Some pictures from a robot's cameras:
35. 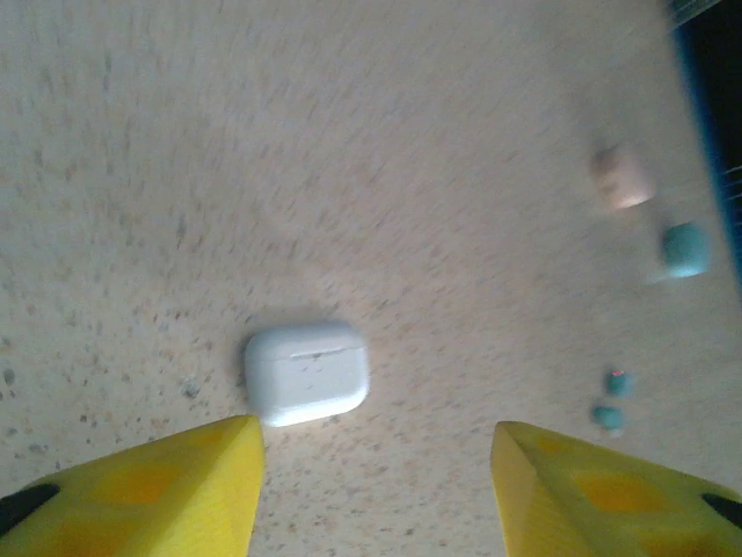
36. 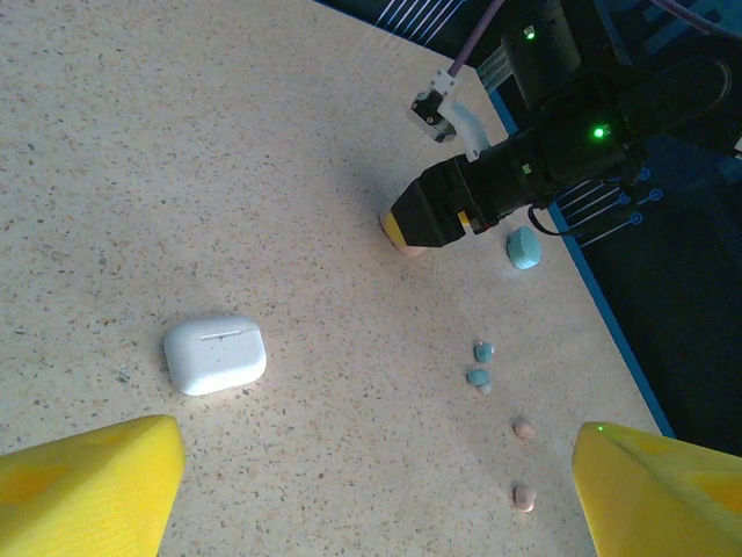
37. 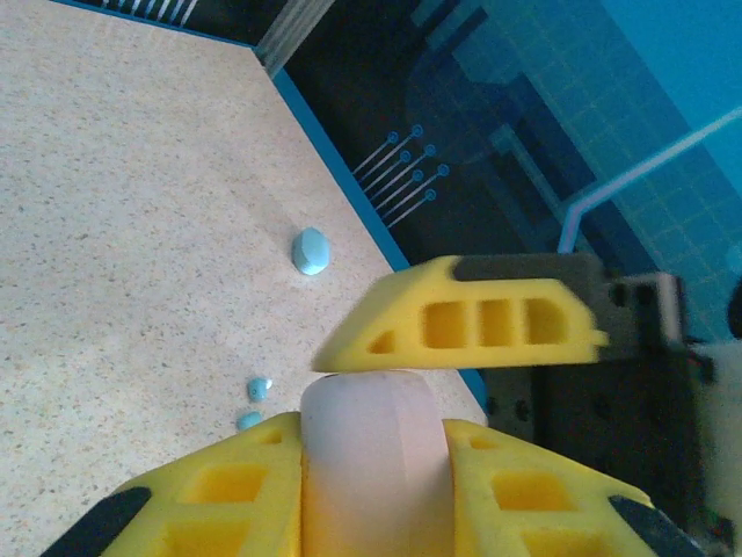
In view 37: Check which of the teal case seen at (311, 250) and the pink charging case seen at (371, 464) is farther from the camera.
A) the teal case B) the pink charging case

A)

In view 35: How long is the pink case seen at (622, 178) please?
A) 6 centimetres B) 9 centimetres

A)

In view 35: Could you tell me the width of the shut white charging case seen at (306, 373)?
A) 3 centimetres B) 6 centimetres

B)

